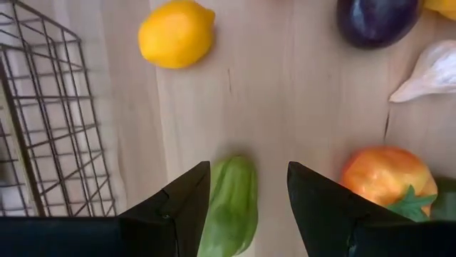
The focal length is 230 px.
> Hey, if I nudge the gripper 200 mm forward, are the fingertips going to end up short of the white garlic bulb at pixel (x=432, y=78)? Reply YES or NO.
NO
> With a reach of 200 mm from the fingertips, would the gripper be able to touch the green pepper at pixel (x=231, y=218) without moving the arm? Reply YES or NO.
YES
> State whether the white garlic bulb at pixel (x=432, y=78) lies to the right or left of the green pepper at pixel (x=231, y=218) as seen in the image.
right
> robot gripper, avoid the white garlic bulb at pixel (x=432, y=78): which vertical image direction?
down
